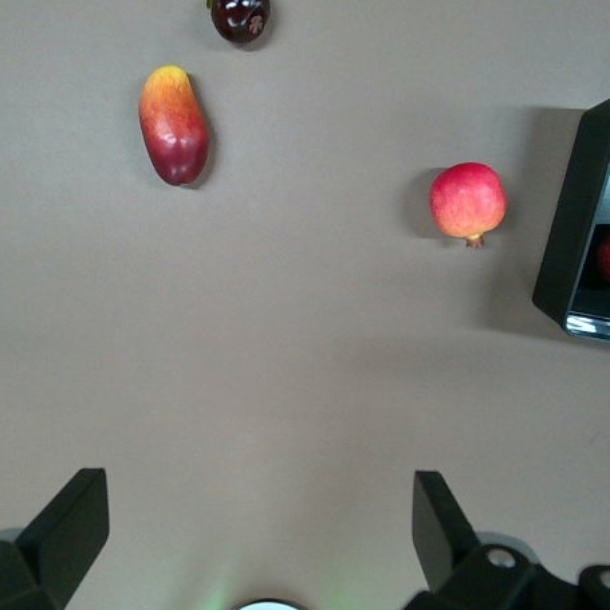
Q1. How far would my fingertips travel in a straight line to get to the pomegranate at (468,196)? Use millimeters. Roughly is fine. Tell me briefly.
A1. Estimated at 431 millimetres.

